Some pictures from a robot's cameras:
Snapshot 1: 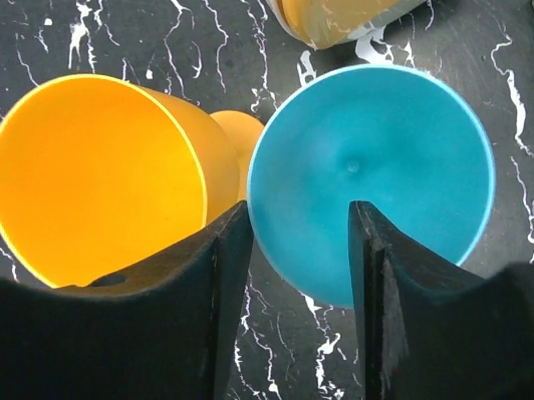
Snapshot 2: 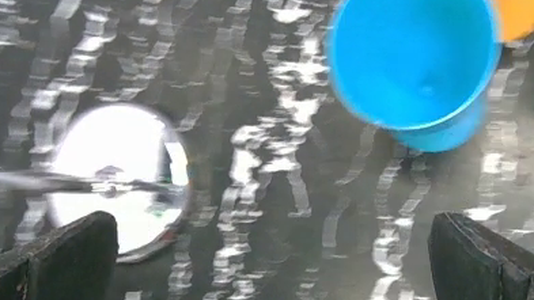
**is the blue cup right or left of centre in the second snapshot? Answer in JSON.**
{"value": "right"}

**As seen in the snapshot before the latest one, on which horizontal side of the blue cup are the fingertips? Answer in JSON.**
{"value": "left"}

